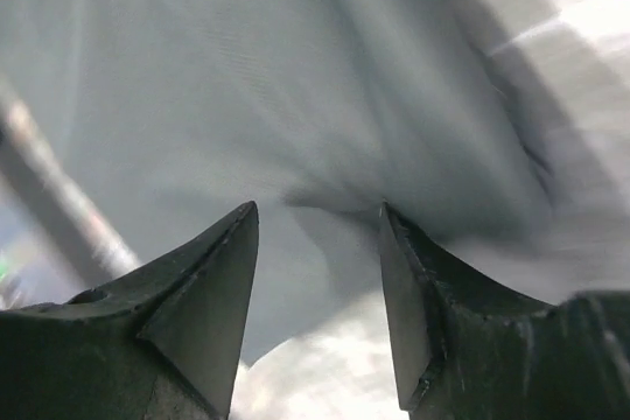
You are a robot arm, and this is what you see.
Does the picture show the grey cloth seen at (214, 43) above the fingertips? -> yes
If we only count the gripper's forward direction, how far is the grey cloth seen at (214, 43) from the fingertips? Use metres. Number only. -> 0.060
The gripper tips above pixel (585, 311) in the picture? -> yes
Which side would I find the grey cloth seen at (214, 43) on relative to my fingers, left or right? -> left
